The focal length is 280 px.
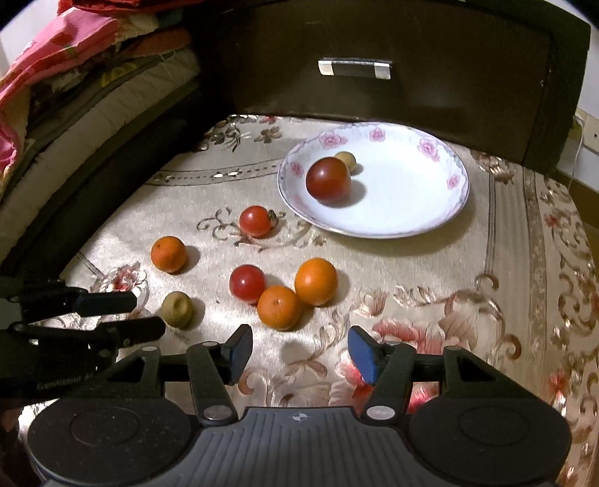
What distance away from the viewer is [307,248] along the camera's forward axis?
0.236m

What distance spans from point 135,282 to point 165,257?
54mm

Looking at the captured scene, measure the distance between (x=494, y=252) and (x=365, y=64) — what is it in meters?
0.239

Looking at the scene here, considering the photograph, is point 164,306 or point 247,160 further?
point 247,160

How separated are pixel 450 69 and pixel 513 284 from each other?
0.231 metres

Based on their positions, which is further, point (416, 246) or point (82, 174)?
point (82, 174)

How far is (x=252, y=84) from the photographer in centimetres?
35.7

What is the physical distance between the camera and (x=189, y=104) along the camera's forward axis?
391 millimetres

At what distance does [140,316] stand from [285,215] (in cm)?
16.7

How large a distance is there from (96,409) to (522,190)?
1.205 ft

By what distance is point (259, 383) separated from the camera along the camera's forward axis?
0.172 meters

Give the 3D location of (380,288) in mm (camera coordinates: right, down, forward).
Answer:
(59, 18, 200)

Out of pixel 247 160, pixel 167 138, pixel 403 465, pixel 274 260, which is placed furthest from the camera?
pixel 167 138

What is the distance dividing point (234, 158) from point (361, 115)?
0.178 meters

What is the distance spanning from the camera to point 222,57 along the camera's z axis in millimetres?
331

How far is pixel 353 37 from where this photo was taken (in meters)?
0.237

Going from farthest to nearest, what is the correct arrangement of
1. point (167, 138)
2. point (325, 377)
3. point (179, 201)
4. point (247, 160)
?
point (167, 138)
point (247, 160)
point (179, 201)
point (325, 377)

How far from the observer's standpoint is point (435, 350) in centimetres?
16.3

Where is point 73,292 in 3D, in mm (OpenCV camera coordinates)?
(-162, 21, 148)

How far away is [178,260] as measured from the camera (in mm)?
233

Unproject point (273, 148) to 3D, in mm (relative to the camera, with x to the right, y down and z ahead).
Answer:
(-36, -150, 339)

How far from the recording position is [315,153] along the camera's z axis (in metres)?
0.286

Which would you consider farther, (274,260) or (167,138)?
(167,138)
